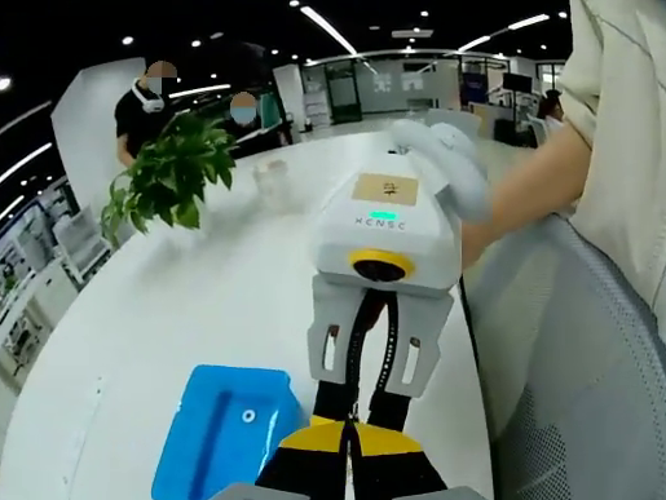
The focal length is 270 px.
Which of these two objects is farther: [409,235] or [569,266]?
[569,266]

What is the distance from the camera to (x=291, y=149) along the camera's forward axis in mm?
1490

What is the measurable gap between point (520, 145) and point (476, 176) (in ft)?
14.53

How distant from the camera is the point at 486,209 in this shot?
10.5cm

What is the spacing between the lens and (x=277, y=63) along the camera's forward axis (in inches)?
185.62

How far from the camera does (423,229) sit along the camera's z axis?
96 millimetres

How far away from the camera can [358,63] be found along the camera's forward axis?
458.9 centimetres

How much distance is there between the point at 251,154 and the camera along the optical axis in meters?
1.67

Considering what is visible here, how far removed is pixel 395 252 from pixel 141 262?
837mm

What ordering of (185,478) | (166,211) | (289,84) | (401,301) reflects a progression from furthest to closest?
1. (289,84)
2. (166,211)
3. (185,478)
4. (401,301)

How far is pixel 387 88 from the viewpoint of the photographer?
4781 mm

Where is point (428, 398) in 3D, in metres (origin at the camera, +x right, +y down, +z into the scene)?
(0.095, 0.147, 0.231)

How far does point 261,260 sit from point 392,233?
1.476 feet

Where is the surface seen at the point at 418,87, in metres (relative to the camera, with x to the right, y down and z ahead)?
(1.603, -3.345, 4.592)

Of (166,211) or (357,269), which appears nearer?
(357,269)

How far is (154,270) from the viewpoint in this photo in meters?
0.61

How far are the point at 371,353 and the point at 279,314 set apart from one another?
151 millimetres

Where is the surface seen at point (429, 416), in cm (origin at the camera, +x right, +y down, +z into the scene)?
(9.3, 15.8, 21.4)

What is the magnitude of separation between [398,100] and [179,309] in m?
5.68

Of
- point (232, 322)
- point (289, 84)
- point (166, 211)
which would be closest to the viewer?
point (232, 322)

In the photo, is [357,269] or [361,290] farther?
[361,290]

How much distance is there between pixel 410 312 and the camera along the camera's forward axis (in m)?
0.15

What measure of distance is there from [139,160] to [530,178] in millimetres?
726
